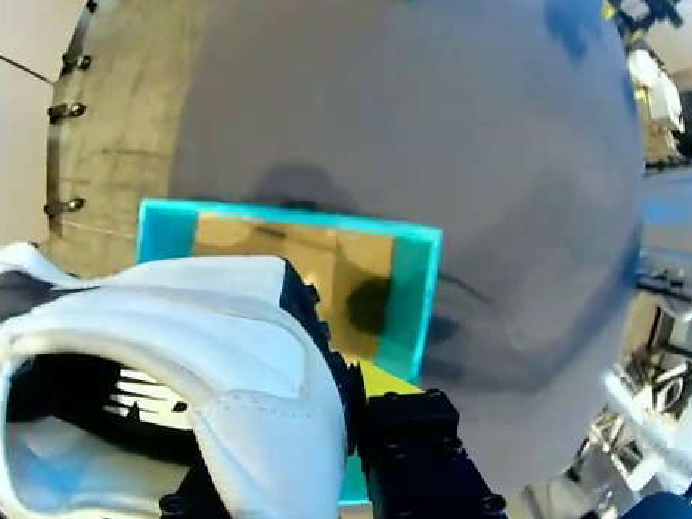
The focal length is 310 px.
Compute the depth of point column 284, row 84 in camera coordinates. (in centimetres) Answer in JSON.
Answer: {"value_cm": 39.1}
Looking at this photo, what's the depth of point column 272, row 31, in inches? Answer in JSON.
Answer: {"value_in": 14.8}
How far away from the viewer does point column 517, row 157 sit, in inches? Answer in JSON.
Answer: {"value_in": 17.3}
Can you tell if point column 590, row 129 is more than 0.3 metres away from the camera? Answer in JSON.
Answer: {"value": true}
